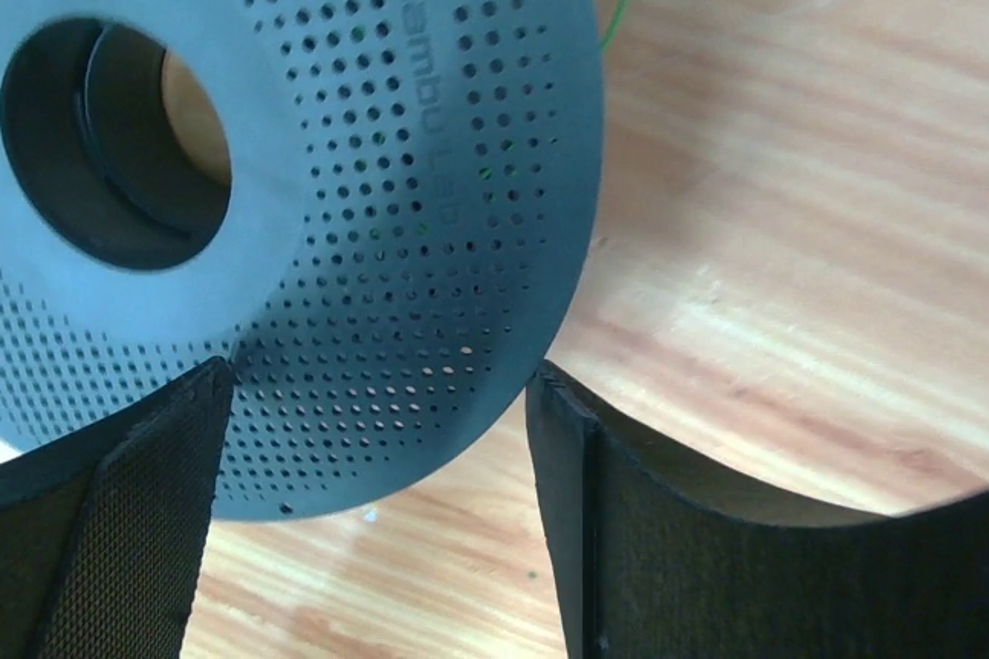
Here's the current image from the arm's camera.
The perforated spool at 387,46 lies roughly 7 centimetres from the fingertips.
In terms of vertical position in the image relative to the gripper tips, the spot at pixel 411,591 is further down.
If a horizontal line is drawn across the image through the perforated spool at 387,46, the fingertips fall below it.
